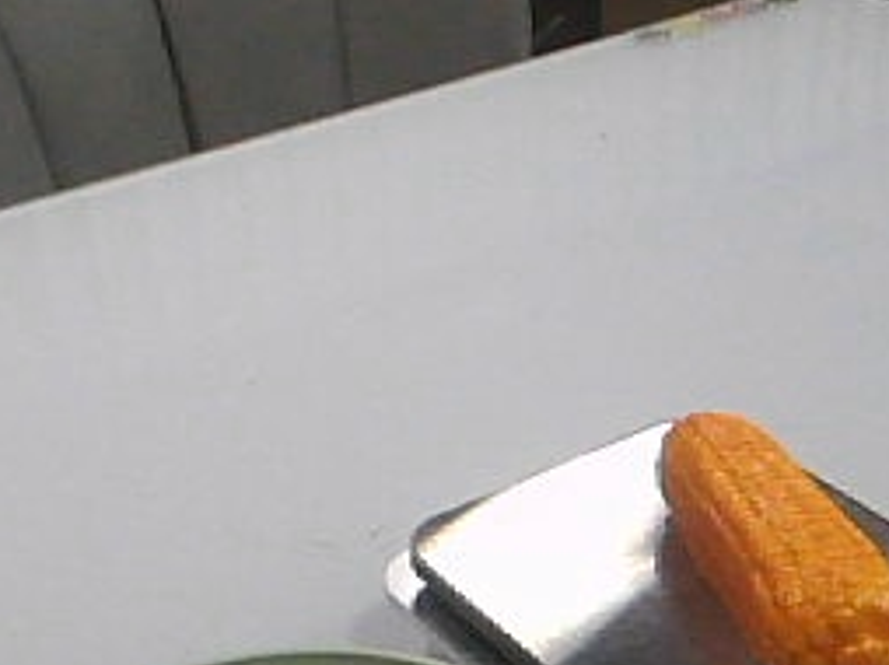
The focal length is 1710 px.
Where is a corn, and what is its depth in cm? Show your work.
Pixel: (803, 582)
Opposite edges: (721, 600), (842, 509)
Size in pixels = sqrt((842 - 721)^2 + (600 - 509)^2) = 151 px
Actual size: about 4.3 cm
Depth = focal length * actual size / size in pixels = 1710 * 4.3 / 151 = 48.7 cm
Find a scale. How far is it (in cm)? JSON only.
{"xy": [554, 582], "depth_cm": 53.6}
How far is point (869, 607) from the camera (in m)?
0.46
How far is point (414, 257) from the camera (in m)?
0.84
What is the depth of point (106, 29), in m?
1.23
